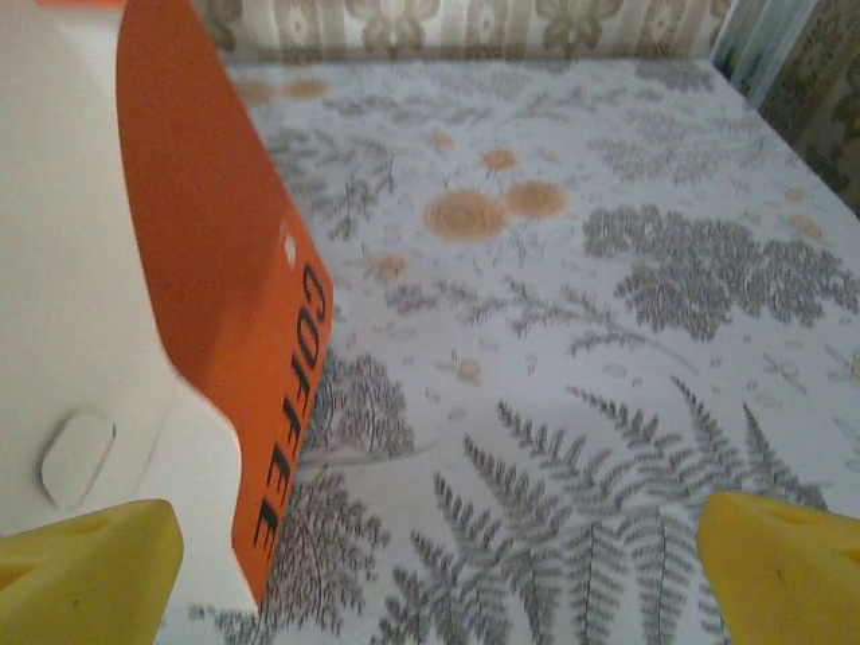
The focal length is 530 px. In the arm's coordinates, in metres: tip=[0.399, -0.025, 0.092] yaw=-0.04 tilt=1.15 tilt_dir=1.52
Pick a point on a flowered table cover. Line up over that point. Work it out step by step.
Flowered table cover: pixel (598, 278)
Going straight down, the gripper lands at: (431, 620)
Error right in the image ≈ 0.078 m
Error up in the image ≈ 0.140 m
Image right, in the arm's axes = (cos(yaw), sin(yaw)) = (cos(-0.04), sin(-0.04)) = (0.999, -0.040)
Image up, in the arm's axes = (-sin(yaw), cos(yaw)) = (0.040, 0.999)
Move = error right * image right + error up * image up = 0.078 * (0.999, -0.040) + 0.140 * (0.040, 0.999) = (0.084, 0.137) m
Target = tip + move = (0.399, -0.025) + (0.084, 0.137) = (0.483, 0.112) m
Length of the move = sqrt(0.084^2 + 0.137^2) = 0.161 m
Lined up to begin with (within 0.02 m)? 0.161 >= 0.02, so no
